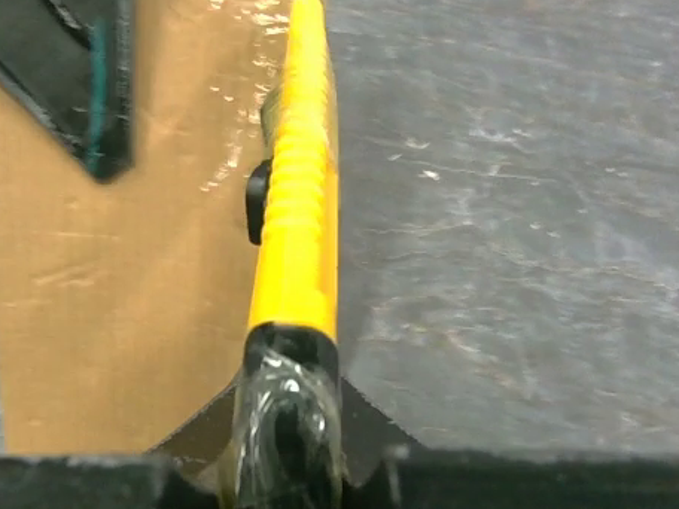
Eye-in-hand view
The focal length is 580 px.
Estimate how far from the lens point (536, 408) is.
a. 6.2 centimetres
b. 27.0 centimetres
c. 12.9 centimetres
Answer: b
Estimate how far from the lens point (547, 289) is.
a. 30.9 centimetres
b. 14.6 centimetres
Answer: a
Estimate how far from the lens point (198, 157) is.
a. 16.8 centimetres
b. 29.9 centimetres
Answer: a
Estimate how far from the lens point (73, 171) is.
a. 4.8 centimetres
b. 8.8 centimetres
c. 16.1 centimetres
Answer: c
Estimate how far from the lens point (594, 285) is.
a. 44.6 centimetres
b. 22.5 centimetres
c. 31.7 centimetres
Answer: c
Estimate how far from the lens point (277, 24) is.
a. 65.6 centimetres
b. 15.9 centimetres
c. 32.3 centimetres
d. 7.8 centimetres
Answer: b
